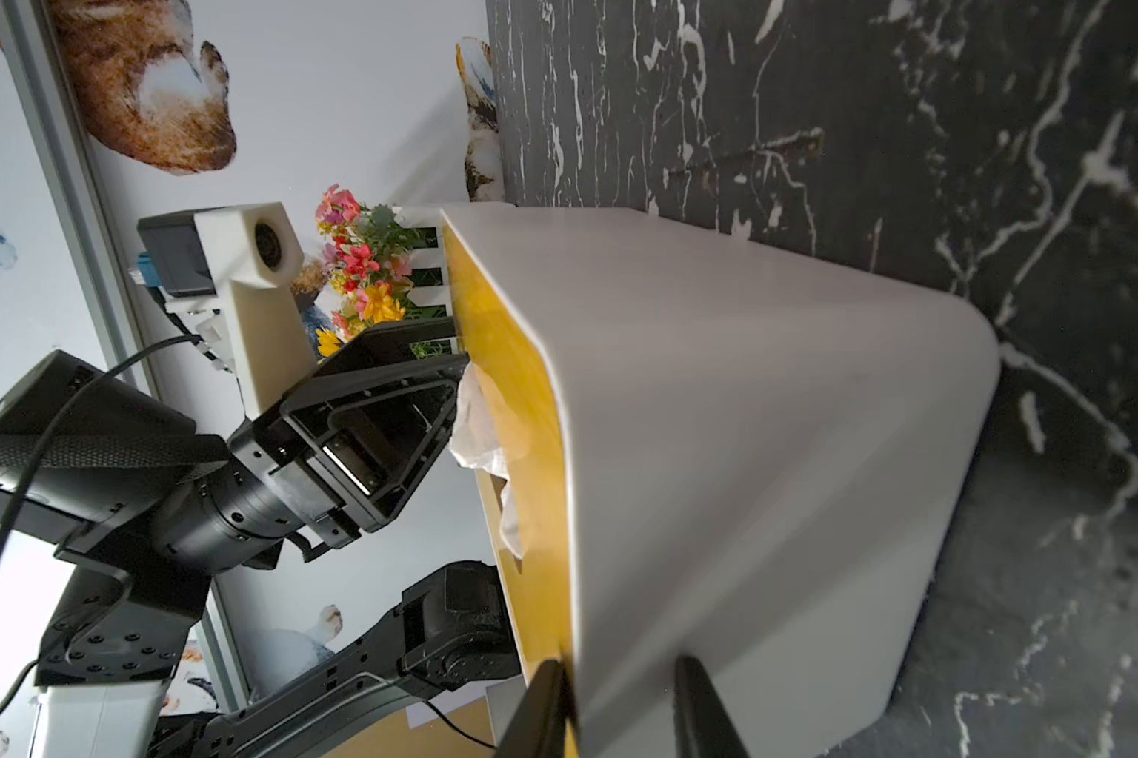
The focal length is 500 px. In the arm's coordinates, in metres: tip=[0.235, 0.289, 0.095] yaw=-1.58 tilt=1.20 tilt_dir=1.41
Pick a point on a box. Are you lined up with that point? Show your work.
Box: at (740, 448)
Going straight down, the gripper lands at: (769, 634)
Gap right in the image ≈ 0.008 m (measured in the arm's xy plane; from this camera angle, the point appears left of the landing spot)
Gap up in the image ≈ 0.045 m
Image right, in the arm's axes = (cos(yaw), sin(yaw)) = (cos(-1.58), sin(-1.58)) = (-0.009, -1.000)
Image up, in the arm's axes = (-sin(yaw), cos(yaw)) = (1.000, -0.009)
Move = gap right · image right + gap up · image up = 0.008 · (-0.009, -1.000) + 0.045 · (1.000, -0.009) = (0.045, -0.008) m
New position = tip + move = (0.235, 0.289) + (0.045, -0.008) = (0.280, 0.281) m
Distance to move = √(0.045² + (-0.008)²) = 0.046 m
Lined up (within 0.02 m)? 0.046 ≥ 0.02, so no
